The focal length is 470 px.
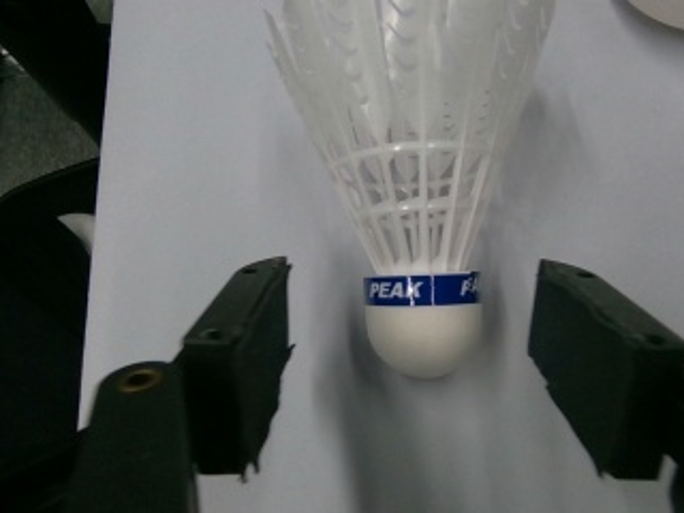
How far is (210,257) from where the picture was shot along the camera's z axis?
0.137 meters

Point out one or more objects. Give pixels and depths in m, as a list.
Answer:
- cork (424, 340): 0.096 m

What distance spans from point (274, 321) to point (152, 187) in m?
0.089

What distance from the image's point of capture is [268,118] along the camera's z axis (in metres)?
0.148

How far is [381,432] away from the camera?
4.38 inches

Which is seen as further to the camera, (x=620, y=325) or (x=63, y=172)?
(x=63, y=172)

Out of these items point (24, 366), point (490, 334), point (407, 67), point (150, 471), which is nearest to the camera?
point (150, 471)

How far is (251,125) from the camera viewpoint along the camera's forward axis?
14.8 cm

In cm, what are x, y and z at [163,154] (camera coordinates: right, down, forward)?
(-5.7, -3.3, 15.3)

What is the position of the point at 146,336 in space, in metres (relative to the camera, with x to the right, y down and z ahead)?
(-0.055, 0.023, 0.134)

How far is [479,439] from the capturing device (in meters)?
0.106

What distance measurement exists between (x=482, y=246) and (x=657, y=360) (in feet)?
0.209

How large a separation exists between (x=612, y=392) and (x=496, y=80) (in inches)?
2.57

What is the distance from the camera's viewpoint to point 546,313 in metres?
0.080

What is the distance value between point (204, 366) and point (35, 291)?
0.177m

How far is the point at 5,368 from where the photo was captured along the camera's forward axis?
0.584ft

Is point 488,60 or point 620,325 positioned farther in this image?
point 488,60

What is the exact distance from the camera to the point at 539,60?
0.132m
